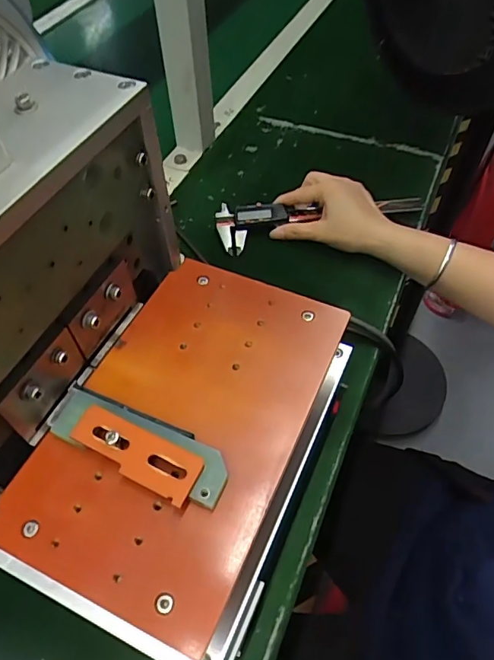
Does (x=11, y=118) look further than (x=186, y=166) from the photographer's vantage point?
No

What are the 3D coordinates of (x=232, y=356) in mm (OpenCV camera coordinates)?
(-10, 18, 319)

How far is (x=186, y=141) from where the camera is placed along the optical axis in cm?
63.7

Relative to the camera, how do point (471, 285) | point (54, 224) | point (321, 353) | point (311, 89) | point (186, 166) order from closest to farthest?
point (54, 224) → point (321, 353) → point (471, 285) → point (186, 166) → point (311, 89)

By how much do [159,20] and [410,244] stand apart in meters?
0.359

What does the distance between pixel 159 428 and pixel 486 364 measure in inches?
45.49

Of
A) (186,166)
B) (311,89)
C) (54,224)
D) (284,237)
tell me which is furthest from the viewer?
(311,89)

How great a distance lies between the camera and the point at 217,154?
0.637 metres

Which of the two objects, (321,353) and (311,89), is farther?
(311,89)

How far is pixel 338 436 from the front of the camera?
0.403 m

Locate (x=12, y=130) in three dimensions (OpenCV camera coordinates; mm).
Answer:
(-119, -101, 245)

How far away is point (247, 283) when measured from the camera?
0.356 meters

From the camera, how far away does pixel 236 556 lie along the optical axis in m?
0.258

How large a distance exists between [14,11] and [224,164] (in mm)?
269

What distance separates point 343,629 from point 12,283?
1.696ft

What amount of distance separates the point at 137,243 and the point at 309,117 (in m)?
0.704

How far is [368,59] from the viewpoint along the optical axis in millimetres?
711

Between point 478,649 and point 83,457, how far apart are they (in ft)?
0.762

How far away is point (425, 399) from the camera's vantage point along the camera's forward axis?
1.249 meters

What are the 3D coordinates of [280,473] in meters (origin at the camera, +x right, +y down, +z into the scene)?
(0.020, 0.085, 0.277)

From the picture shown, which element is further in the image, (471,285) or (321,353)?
(471,285)

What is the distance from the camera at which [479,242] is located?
3.862 ft

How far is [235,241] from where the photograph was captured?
0.546 metres
